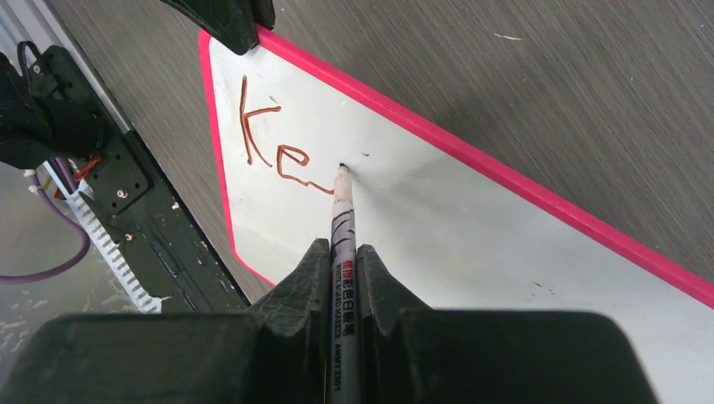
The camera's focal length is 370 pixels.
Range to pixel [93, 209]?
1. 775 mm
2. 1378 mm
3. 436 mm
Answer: 3
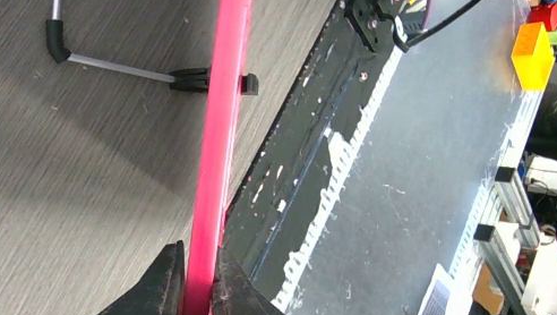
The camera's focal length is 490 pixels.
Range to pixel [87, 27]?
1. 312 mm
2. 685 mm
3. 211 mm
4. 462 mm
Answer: 1
